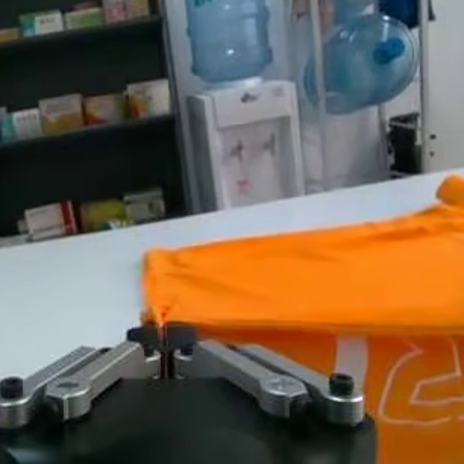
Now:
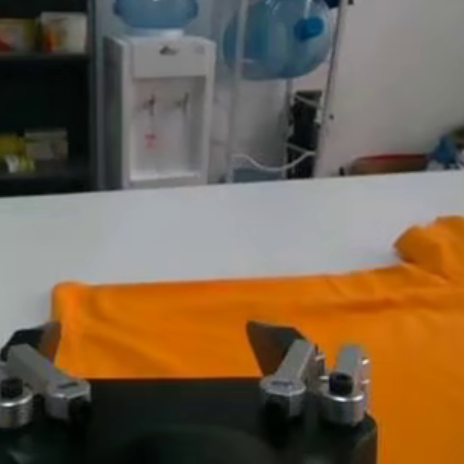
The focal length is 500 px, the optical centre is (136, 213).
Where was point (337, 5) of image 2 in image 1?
[417, 23]
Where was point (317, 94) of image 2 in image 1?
[413, 116]
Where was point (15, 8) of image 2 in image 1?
[104, 85]
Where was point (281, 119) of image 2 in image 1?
[378, 148]
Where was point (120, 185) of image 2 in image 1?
hidden
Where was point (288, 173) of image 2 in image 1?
hidden
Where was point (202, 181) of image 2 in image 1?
hidden
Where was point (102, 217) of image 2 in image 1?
[190, 237]
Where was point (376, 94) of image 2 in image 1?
out of view
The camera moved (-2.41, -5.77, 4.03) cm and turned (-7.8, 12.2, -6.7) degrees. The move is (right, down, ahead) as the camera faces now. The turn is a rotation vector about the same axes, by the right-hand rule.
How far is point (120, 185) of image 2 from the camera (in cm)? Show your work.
Same point in image 1: hidden, so can't triangulate
Depth by eye ≈ 164.5 cm
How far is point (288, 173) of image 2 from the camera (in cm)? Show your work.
Same point in image 1: hidden, so can't triangulate
Depth by eye ≈ 204.0 cm
